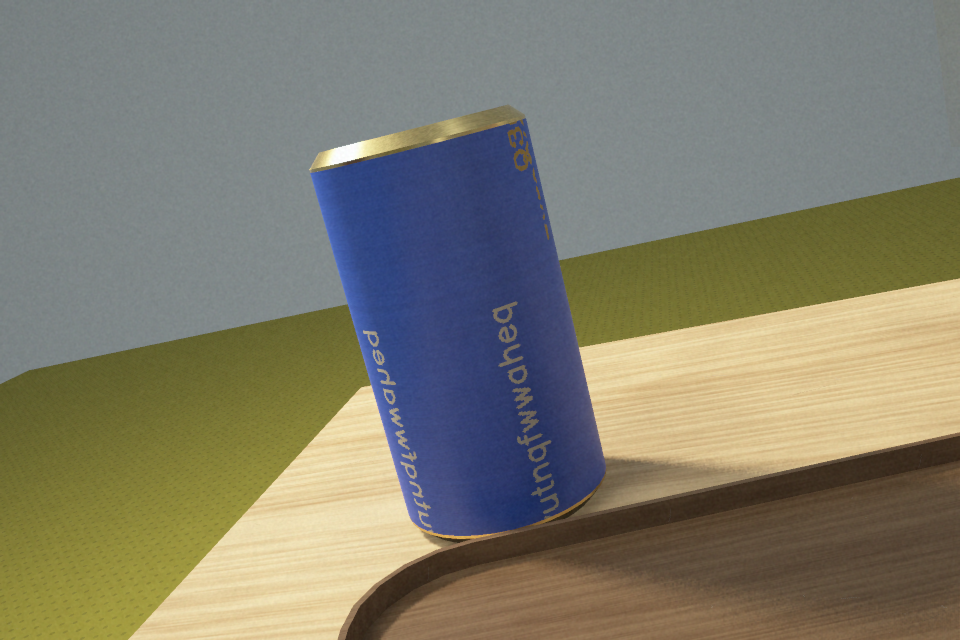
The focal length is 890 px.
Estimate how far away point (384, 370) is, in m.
0.257
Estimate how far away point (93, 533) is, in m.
2.514
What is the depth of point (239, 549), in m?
0.304
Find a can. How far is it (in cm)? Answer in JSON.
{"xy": [464, 323], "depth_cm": 24.3}
